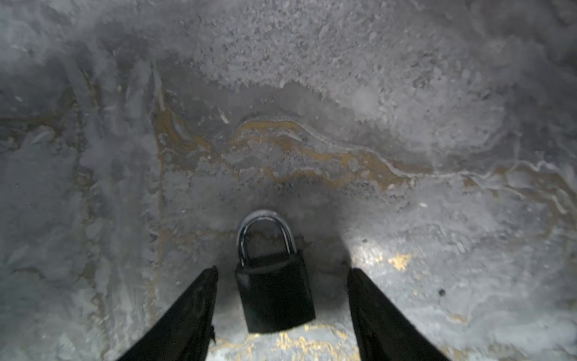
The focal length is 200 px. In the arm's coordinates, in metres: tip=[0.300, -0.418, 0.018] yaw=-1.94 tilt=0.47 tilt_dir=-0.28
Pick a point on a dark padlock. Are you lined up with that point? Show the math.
Dark padlock: pixel (271, 277)
Where the gripper would land: (281, 285)
Gap right in the image ≈ -0.005 m
Gap up in the image ≈ 0.007 m
Image right, in the arm's axes = (cos(yaw), sin(yaw)) = (cos(-1.94), sin(-1.94)) = (-0.361, -0.933)
Image up, in the arm's axes = (-sin(yaw), cos(yaw)) = (0.933, -0.361)
Move = gap right × image right + gap up × image up = -0.005 × (-0.361, -0.933) + 0.007 × (0.933, -0.361) = (0.008, 0.002) m
New position = tip + move = (0.300, -0.418) + (0.008, 0.002) = (0.308, -0.416) m
Distance to move = √(0.008² + 0.002²) = 0.008 m
Lined up (within 0.02 m)? 0.008 < 0.02, so yes
